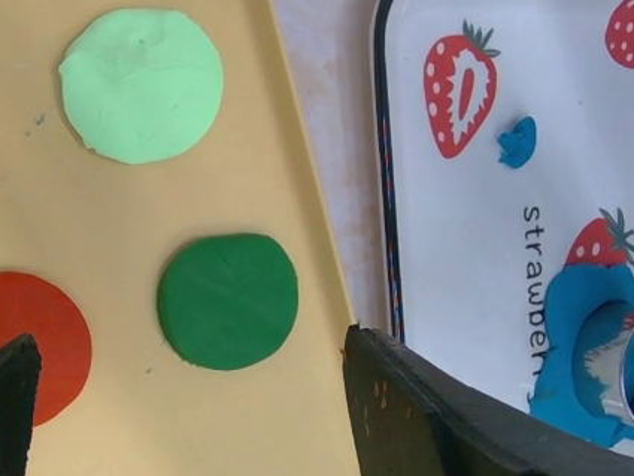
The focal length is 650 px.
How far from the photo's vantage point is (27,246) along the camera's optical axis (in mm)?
232

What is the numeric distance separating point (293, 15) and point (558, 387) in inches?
9.69

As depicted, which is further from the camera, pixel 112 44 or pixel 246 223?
pixel 246 223

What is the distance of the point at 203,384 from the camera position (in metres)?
0.271

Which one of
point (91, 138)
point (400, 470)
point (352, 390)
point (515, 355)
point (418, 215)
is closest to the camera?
point (400, 470)

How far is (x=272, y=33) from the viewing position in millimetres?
279

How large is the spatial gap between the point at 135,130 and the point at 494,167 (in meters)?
0.191

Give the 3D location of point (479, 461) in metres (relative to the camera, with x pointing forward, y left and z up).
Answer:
(0.086, -0.020, -0.029)

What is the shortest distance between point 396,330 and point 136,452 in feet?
0.445

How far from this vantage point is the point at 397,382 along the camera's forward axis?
0.118m

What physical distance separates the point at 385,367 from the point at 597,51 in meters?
0.326

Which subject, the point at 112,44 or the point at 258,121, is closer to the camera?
the point at 112,44

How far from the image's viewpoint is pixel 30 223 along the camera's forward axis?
233mm

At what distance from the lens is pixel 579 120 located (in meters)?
0.385

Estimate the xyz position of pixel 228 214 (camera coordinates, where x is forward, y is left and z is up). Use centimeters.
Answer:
(27.6, 3.9, 1.0)

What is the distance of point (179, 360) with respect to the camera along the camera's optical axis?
26.5 cm

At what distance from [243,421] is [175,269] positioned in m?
0.076

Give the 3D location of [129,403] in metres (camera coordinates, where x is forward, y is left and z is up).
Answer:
(0.254, 0.077, -0.068)

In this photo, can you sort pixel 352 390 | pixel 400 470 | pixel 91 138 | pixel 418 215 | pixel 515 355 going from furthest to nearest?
pixel 515 355 → pixel 418 215 → pixel 91 138 → pixel 352 390 → pixel 400 470

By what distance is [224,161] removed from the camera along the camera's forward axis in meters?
0.275

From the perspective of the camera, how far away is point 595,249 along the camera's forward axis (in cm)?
39.3

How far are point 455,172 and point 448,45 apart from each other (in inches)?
2.45

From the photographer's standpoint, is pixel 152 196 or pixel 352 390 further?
pixel 152 196
